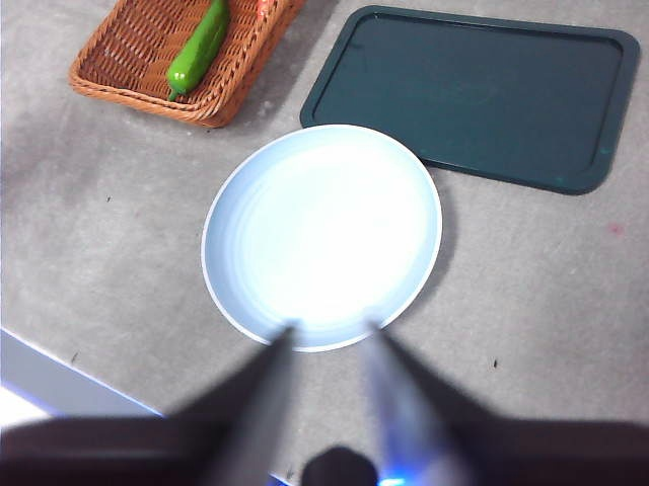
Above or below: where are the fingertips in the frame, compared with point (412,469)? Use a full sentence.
In the frame, the fingertips are above point (412,469).
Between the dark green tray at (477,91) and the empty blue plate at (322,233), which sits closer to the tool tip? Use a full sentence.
Checking the dark green tray at (477,91) against the empty blue plate at (322,233), the one nearer my gripper is the empty blue plate.
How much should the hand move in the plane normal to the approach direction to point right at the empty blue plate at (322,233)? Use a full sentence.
The alignment correction needed for the empty blue plate at (322,233) in the end effector's frame is 0.3 inches to the left and 2.5 inches down.
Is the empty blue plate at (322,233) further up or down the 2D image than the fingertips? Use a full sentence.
In the 2D image, the empty blue plate at (322,233) appears further up.
